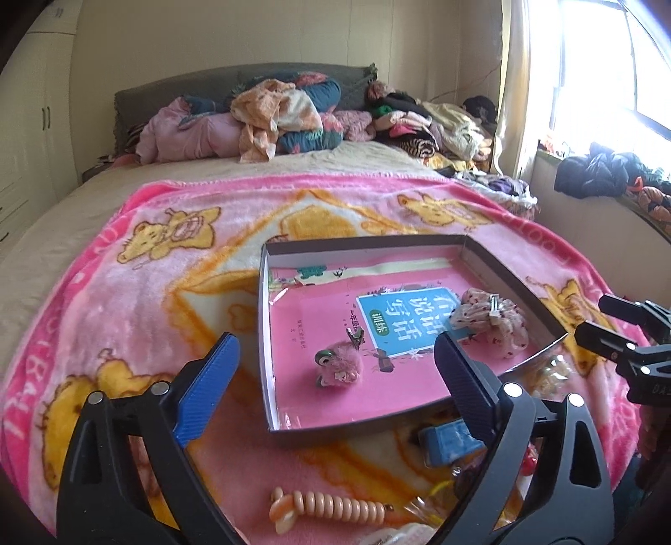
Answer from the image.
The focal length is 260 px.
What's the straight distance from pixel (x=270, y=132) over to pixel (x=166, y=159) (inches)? around 23.6 in
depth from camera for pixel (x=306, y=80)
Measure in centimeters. around 112.9 cm
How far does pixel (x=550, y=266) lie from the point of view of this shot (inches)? around 14.6 in
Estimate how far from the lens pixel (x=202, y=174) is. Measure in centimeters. around 80.6 cm
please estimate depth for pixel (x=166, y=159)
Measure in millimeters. around 1054 mm
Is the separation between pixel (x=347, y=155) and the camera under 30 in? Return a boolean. false
